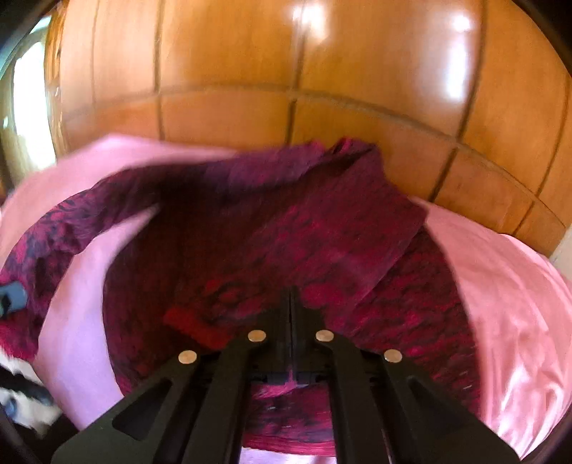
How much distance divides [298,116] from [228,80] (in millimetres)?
191

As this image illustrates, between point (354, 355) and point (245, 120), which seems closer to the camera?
point (354, 355)

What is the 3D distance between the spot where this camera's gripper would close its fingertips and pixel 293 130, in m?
0.455

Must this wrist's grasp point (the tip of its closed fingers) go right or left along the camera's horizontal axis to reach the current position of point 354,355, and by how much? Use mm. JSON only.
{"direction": "right", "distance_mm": 22}

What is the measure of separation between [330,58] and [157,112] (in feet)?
1.574

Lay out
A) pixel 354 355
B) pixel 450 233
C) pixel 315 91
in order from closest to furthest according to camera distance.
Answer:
pixel 354 355 → pixel 450 233 → pixel 315 91

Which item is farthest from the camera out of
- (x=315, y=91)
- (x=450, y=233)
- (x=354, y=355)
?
(x=315, y=91)

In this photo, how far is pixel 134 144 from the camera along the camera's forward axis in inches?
17.78

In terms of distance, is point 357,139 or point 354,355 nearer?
point 354,355

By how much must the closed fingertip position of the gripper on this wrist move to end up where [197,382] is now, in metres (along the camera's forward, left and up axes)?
(-0.072, 0.030, -0.010)

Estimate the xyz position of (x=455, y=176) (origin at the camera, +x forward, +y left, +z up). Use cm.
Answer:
(44.5, -46.2, 17.4)

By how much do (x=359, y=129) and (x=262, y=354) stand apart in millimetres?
512

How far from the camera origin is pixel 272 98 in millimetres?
429

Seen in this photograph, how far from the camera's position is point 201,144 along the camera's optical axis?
0.517m

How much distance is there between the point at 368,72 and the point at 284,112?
21.8 cm

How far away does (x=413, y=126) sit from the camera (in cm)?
40.6

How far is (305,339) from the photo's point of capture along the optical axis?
0.255 ft

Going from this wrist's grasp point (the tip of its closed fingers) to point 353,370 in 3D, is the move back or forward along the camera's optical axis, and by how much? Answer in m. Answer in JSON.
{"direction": "back", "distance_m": 0.072}

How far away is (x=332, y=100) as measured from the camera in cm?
41.3

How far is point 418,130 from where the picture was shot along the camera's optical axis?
0.408m

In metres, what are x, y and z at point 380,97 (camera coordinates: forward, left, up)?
(0.382, -0.213, 0.321)

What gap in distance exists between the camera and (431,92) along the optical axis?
335 mm

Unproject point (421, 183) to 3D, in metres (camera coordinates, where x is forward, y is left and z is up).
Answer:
(0.488, -0.360, 0.152)

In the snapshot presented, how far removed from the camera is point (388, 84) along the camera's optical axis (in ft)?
1.171

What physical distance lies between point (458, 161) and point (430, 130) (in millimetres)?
123

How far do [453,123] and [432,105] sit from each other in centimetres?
7.2

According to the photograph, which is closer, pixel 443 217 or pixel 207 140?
pixel 443 217
